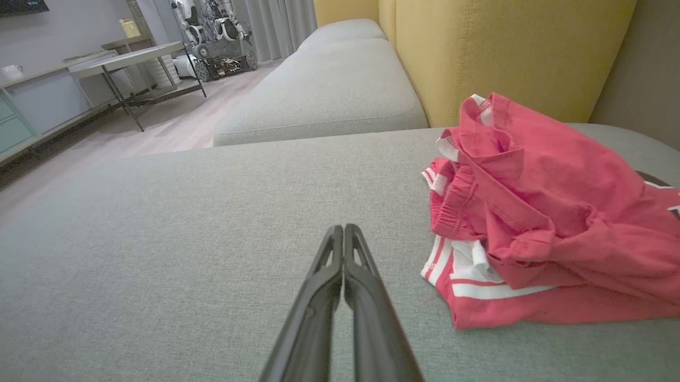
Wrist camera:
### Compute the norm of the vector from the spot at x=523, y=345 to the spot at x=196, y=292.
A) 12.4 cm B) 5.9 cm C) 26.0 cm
C

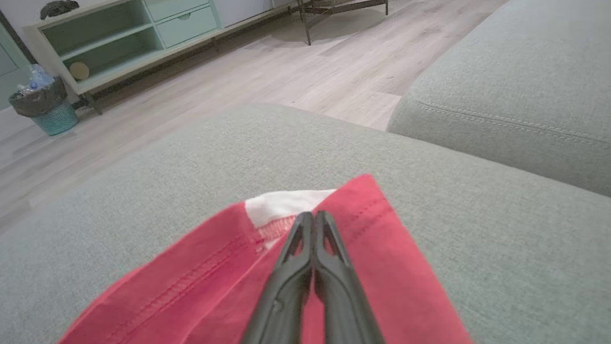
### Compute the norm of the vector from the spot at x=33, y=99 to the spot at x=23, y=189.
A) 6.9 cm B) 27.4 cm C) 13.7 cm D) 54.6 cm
D

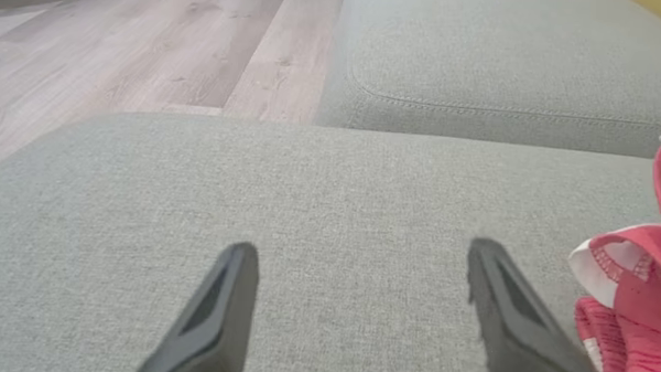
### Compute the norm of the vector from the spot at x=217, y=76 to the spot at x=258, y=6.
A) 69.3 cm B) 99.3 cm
A

